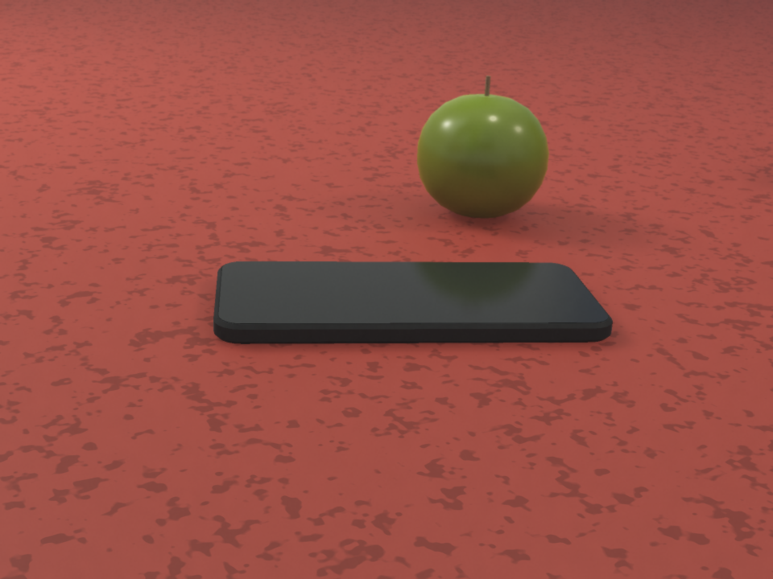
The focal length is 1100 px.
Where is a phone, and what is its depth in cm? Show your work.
Pixel: (404, 303)
Endpoints: (215, 302), (598, 302)
Span in the image = 598 - 215 = 383 px
Real span ≈ 15.5 cm
Distance = focal length · real span / span in the image = 1100 · 15.5 / 383 = 44.5 cm
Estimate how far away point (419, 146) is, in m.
0.58
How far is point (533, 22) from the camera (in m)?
1.45
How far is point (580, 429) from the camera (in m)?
0.36
